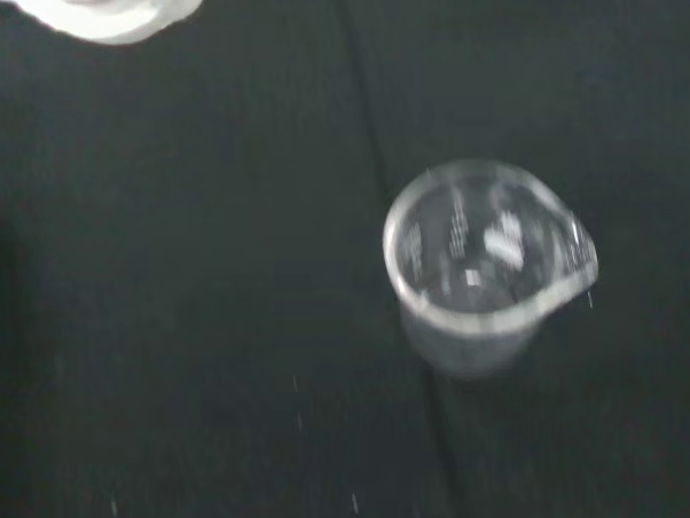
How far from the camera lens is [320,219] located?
29.5 centimetres

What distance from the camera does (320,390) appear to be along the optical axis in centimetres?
26.9

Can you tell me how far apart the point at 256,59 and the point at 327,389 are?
0.524ft

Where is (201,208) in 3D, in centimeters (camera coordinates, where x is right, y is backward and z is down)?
(-6.2, -30.4, -2.2)

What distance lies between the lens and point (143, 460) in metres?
0.268

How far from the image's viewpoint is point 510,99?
30.5cm

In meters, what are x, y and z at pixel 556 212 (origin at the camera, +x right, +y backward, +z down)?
(0.062, -0.205, -0.014)

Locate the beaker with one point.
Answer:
(484, 267)

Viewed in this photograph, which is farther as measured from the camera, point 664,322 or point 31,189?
point 31,189

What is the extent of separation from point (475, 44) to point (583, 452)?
7.15 inches

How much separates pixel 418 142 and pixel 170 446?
0.527ft

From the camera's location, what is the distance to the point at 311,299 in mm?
283

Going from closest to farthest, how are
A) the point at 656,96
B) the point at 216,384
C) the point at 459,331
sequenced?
the point at 459,331
the point at 216,384
the point at 656,96

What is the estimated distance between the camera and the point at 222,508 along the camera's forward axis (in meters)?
0.258

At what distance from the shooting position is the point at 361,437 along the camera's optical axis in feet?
0.856

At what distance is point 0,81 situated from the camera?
34.2 cm

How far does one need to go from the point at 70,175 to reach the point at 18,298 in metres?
0.059
